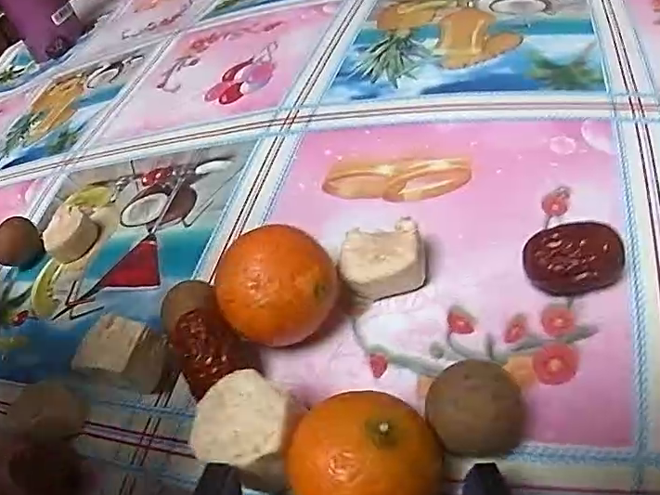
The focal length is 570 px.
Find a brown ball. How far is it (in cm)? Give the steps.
Pixel: (474, 403)
Edges: (425, 407), (524, 407)
Span in pixels = 524 - 425 = 99 px
Actual span ≈ 2.2 cm
Distance from the camera = focal length * actual span / span in pixels = 570 * 2.2 / 99 = 12.7 cm
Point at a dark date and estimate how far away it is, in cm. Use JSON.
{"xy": [577, 256], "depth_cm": 13.9}
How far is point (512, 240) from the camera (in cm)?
16.4
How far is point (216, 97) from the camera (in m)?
0.273
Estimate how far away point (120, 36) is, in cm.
41.5
